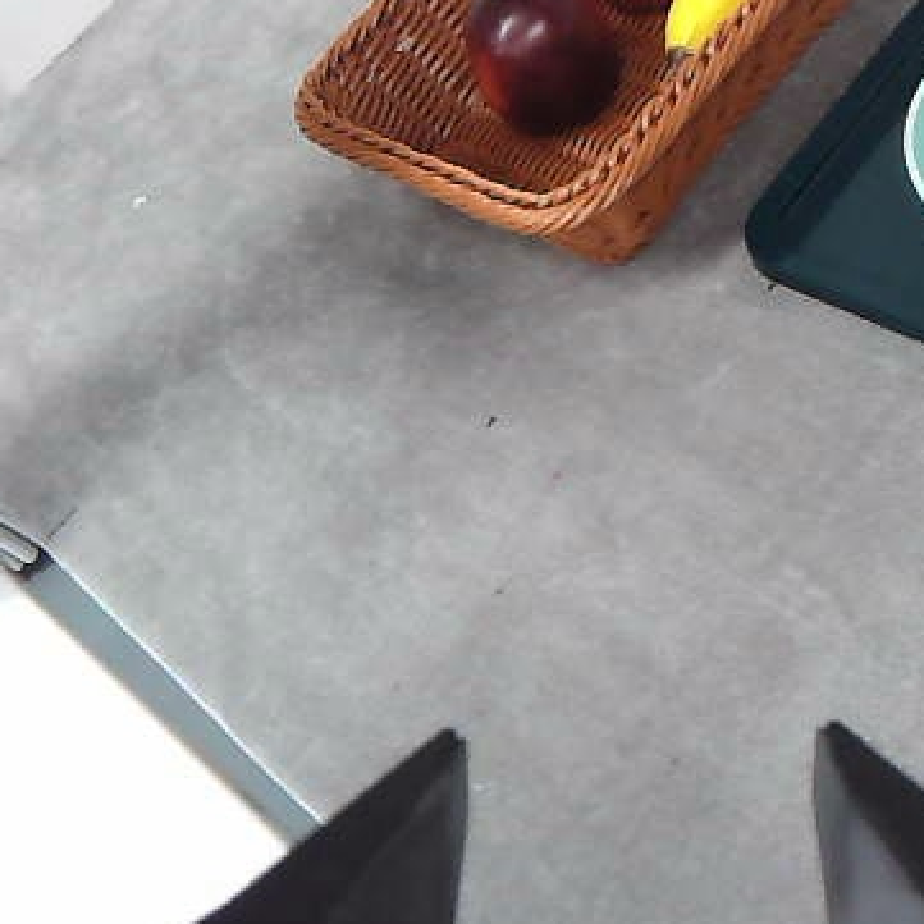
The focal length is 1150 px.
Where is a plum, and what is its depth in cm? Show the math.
Position in the image: (541, 37)
Edge pixels: (476, 83), (601, 20)
Span in pixels = √((601 - 476)² + (83 - 20)²) = 140 px
Actual span ≈ 6.0 cm
Distance = focal length × actual span / span in pixels = 1150 × 6.0 / 140 = 49.3 cm
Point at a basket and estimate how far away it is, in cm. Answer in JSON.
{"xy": [438, 134], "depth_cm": 54.4}
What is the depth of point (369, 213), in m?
0.55
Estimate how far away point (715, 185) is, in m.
0.48
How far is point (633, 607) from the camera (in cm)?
39.1
